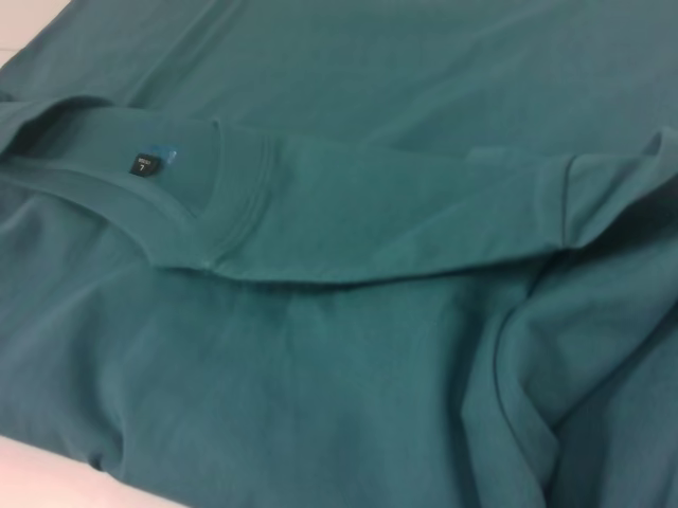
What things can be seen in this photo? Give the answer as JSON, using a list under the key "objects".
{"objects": ["shirt", "neck label", "pale surface"]}
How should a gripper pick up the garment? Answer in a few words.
Pinch a raised fold gently.
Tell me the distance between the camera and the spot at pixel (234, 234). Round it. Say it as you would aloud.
thirty-two centimetres
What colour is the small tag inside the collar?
The small tag inside the collar is black.
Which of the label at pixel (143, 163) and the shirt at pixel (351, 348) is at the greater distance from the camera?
the label
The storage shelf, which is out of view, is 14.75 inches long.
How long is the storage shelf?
The storage shelf is 14.75 inches long.
